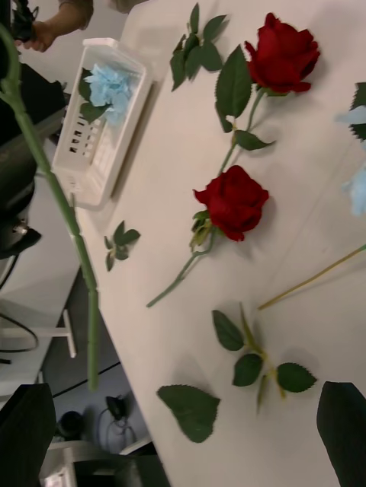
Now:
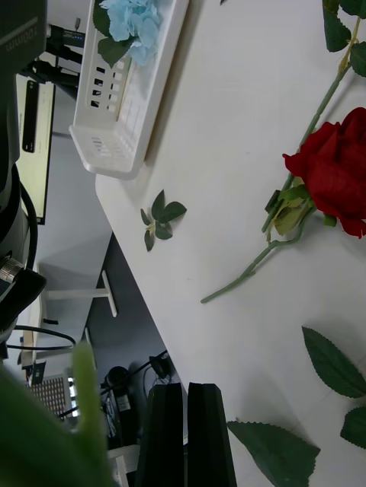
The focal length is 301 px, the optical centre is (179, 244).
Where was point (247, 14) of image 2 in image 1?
[187, 100]
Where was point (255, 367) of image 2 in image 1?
[182, 349]
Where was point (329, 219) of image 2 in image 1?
[221, 231]
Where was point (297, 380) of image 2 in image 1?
[208, 352]
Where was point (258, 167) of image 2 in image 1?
[189, 202]
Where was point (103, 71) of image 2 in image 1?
[82, 125]
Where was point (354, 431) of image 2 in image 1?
[238, 377]
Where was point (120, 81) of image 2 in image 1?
[95, 134]
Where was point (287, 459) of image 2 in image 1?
[199, 412]
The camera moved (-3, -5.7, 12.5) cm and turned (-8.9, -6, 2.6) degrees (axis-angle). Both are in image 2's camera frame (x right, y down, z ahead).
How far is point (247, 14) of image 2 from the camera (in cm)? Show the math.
Same point in image 1: (187, 100)
Lens distortion: too large to triangulate
Depth ≈ 37.9 cm
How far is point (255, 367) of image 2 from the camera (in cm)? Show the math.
Same point in image 1: (182, 349)
Lens distortion: small
Corrected for the turn = (182, 349) rotated by (8.9, 6, -2.6) degrees = (217, 298)
Parallax in y = 298 - 367 = -69 px
Pixels from centre = 298 - 244 = 54 px
Depth = (focal length * move down - pixels from centre * move ahead) / parallax = (301 * (-5.7) - 54 * 12.5) / (-69) = (-1715.7 - 675) / (-69) = -2390.7 / (-69) = 34.6 cm
